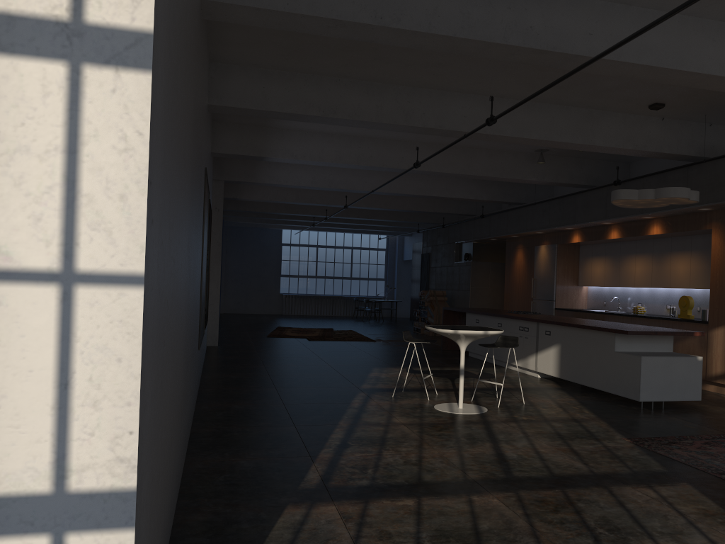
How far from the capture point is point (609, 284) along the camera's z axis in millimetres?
12734

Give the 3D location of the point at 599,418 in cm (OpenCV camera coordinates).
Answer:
(236, 150, 704)

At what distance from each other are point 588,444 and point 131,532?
4.86 metres

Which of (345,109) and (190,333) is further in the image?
(345,109)

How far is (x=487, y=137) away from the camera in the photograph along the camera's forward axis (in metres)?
8.54

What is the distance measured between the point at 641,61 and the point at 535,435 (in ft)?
11.8

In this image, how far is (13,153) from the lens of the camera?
173 centimetres

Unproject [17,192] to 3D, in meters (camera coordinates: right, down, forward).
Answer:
(-1.03, -0.26, 1.73)

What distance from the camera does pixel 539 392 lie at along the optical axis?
8748 millimetres

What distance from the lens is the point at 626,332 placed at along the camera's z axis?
7.75 metres

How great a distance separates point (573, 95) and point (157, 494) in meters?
7.32

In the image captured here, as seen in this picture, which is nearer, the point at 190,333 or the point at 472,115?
the point at 190,333

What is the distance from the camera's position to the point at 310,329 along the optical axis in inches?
716

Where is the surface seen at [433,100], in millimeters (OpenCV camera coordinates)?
(574, -2403, 8125)

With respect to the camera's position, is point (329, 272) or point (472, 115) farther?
point (329, 272)

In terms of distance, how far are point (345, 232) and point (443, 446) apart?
20.4 metres

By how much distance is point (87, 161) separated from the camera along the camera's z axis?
178 centimetres

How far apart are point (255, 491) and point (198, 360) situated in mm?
3648

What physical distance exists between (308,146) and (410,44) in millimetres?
5523

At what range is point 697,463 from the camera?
5.29 m

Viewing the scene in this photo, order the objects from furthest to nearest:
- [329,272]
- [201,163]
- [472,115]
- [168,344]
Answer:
[329,272]
[472,115]
[201,163]
[168,344]

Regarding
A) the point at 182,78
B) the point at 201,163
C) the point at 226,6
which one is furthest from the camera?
the point at 201,163

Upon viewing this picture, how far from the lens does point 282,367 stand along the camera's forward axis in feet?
33.8
